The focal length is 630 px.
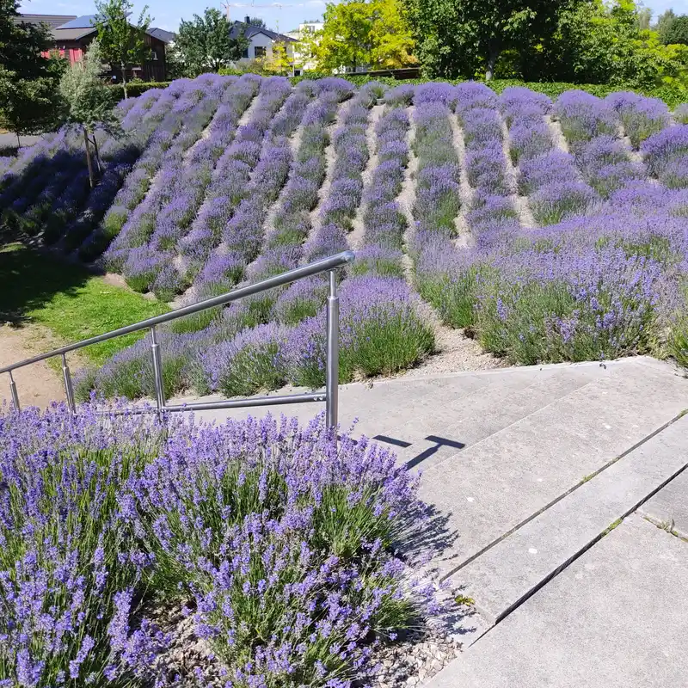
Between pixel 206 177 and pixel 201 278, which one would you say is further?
pixel 206 177

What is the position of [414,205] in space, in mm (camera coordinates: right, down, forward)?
(1240, -2441, 11148)

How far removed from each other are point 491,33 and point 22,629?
941 inches

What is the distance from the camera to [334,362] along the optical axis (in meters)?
2.68

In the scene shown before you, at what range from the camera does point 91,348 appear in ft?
33.1

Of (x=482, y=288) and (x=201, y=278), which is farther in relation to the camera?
(x=201, y=278)

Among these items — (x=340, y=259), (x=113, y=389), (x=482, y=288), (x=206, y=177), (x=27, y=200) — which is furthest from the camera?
(x=27, y=200)

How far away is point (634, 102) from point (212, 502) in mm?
12849

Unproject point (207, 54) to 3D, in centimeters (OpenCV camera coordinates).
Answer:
(-905, -1922, 4188)

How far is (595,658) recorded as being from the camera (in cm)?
194

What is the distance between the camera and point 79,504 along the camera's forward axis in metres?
2.34

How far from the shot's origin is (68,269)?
1356cm

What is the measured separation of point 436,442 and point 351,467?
112cm

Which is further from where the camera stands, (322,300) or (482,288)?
(322,300)

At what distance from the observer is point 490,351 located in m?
5.07

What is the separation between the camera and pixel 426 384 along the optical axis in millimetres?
4398

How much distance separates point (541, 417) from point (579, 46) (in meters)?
25.8

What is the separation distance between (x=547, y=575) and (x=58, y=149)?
19.8 m

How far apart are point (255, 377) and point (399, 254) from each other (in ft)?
14.0

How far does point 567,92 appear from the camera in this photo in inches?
526

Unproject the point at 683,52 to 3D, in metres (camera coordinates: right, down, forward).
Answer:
(16.87, -14.52, 31.34)

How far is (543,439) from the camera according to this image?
10.4 feet

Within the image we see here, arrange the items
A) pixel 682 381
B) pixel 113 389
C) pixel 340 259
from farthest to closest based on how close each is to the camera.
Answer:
pixel 113 389 > pixel 682 381 > pixel 340 259
